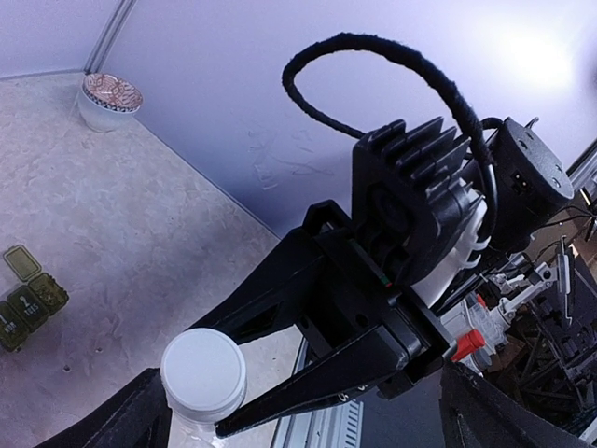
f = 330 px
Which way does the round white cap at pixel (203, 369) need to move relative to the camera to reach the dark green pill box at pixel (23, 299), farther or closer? Farther.
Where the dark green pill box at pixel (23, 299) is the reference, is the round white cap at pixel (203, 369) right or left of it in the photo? Right.
